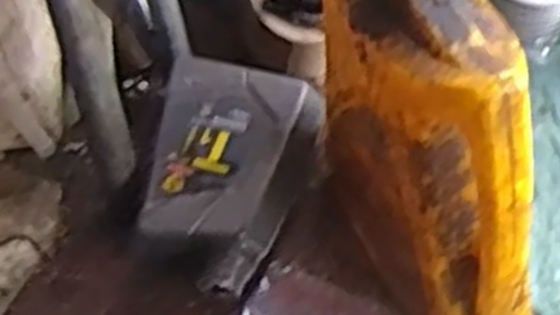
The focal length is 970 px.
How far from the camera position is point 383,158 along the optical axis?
66.4 cm

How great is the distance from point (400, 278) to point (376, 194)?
0.097 metres

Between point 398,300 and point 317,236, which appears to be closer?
point 398,300

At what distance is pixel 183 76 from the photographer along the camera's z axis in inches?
33.25

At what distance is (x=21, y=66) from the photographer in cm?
79.4

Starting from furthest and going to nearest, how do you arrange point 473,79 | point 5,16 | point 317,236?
1. point 317,236
2. point 5,16
3. point 473,79

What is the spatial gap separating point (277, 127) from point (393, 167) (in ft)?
0.576

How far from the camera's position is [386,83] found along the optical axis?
0.598 metres

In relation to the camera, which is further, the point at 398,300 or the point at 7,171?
the point at 7,171

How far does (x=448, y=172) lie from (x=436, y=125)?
3.4 cm

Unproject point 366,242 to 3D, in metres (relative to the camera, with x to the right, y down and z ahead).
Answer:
(0.070, 0.068, 0.779)

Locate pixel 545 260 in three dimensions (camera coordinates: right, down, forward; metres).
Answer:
(0.221, 0.086, 0.795)

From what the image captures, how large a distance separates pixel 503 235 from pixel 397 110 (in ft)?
0.336

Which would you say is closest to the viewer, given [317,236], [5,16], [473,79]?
[473,79]

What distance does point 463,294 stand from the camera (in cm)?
68.3

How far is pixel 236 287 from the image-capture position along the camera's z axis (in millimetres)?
780

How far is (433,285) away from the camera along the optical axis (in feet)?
2.259

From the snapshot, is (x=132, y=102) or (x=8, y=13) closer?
(x=8, y=13)

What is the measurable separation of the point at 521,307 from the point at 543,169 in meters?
0.161

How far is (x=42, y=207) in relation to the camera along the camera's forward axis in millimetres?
869

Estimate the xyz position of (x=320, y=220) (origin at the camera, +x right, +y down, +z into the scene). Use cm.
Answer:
(3.6, 5.5, 85.6)

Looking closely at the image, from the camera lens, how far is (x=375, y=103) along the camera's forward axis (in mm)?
622

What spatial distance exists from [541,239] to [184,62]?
0.345m
